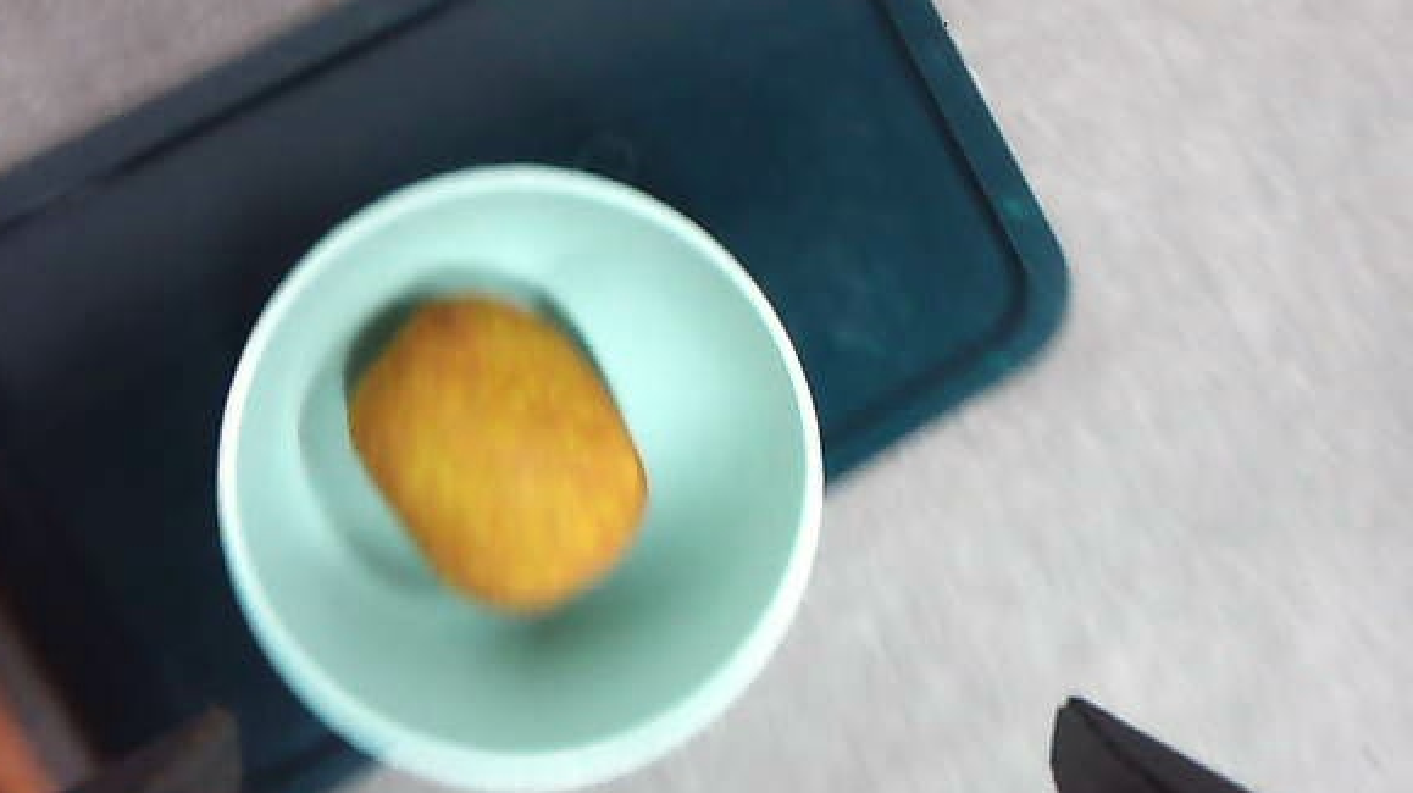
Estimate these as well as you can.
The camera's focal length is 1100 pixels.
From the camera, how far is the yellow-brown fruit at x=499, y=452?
Around 0.237 m.
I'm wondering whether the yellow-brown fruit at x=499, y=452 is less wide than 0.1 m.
Yes.
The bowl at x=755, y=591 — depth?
About 0.242 m.
